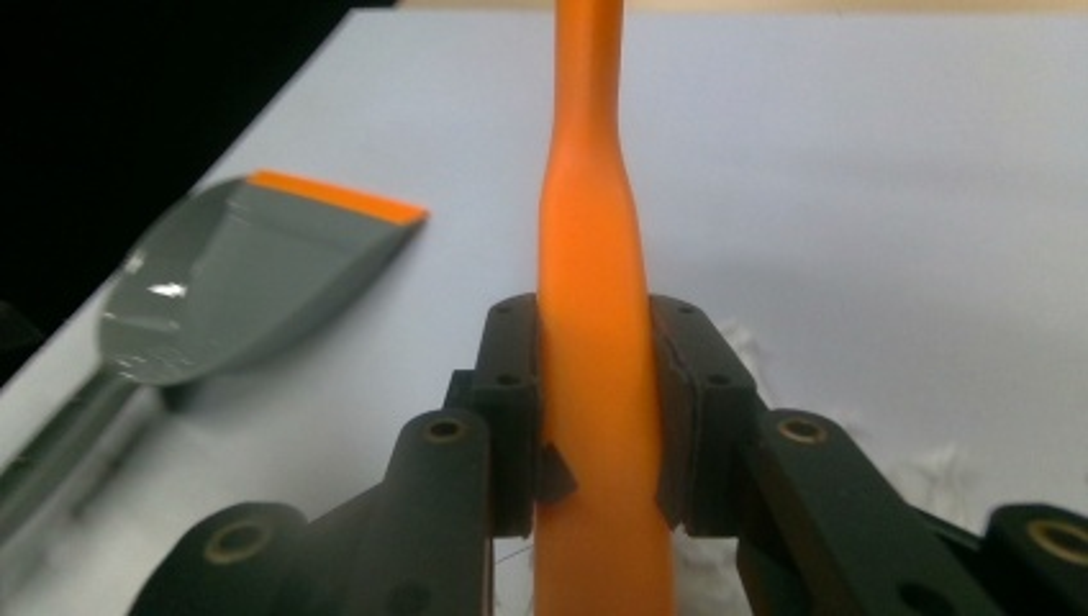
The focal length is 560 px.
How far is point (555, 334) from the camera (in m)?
0.094
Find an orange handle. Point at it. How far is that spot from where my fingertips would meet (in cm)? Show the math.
Where the fingertips would meet: at (587, 339), depth ≈ 11.2 cm
Orange handle: at (596, 319), depth ≈ 9.2 cm
Ahead = object depth − fingertip depth = 9.2 − 11.2 = -2.0 cm
Right of the fingertips ≈ 0.0 cm
Down from the fingertips ≈ -0.4 cm
Straight-line distance = √(ahead² + right² + down²) = √((-2.0)² + 0.0² + (-0.4)²) = 2.0 cm
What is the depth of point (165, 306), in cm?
33.1
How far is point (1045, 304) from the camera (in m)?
0.169
